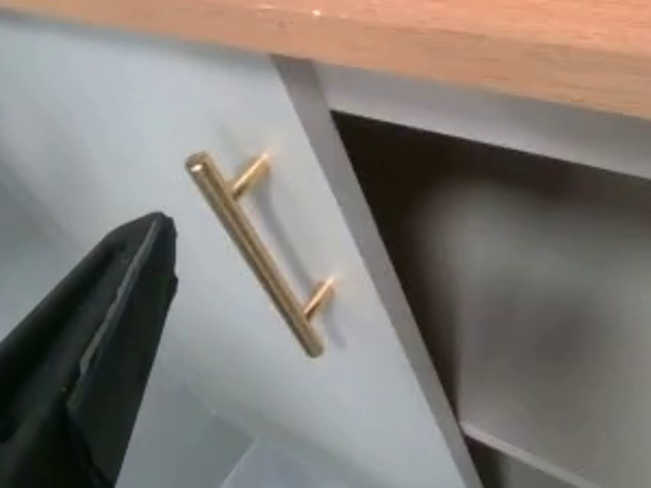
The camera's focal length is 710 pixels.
1. Work out how far the brass handle located at (265, 267) is from the camera's viewpoint.
Roughly 12.7 inches.
2. Say the depth of pixel (35, 165).
That's 19.6 inches.
3. Checking: how far is the brass handle located at (265, 267) from pixel (333, 330)?
About 3.4 inches.
4. Of pixel (458, 24) and pixel (645, 239), is the latter farther from the camera? Yes or no?
Yes.
